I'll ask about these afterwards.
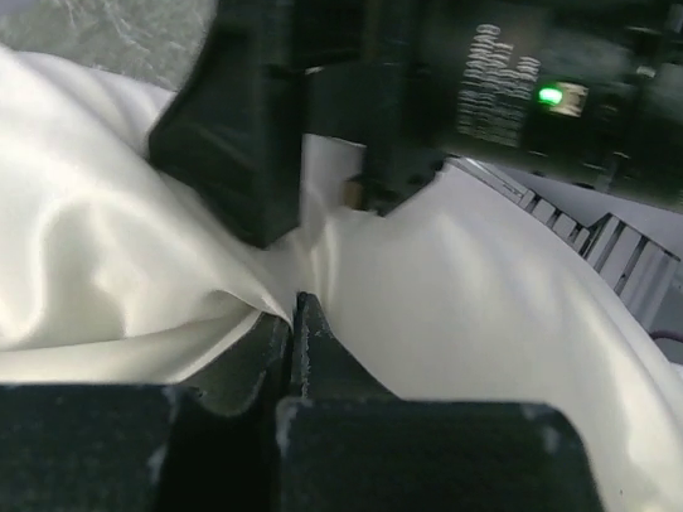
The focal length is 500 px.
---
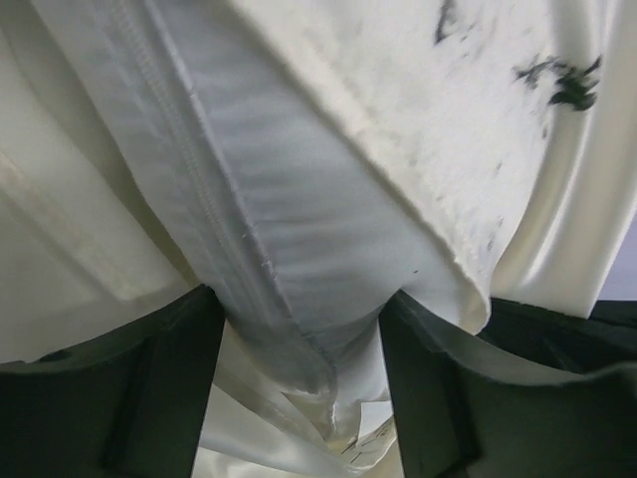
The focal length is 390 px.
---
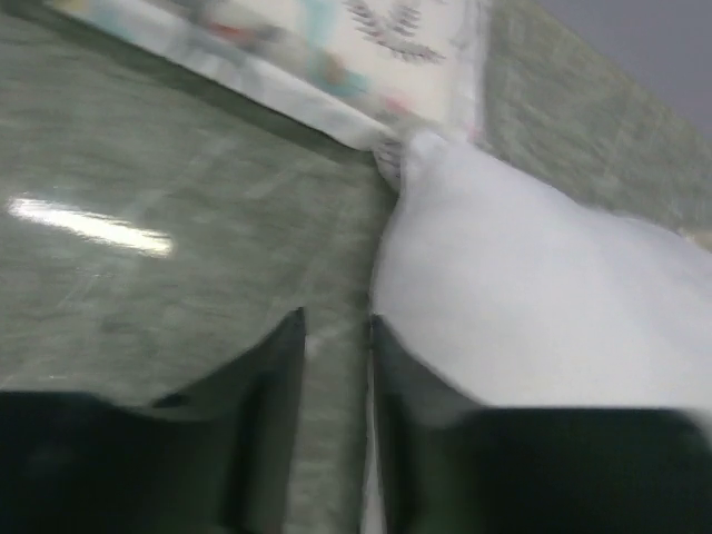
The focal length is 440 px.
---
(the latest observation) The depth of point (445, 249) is 0.28 m.
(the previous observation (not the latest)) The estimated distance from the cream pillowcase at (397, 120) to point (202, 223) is 0.07 m.
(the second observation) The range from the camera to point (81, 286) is 0.16 m.
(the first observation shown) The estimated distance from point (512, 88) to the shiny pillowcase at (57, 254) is 0.15 m.
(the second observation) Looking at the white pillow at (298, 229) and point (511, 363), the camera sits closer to point (511, 363).
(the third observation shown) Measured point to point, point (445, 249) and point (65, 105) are 0.27 m apart.
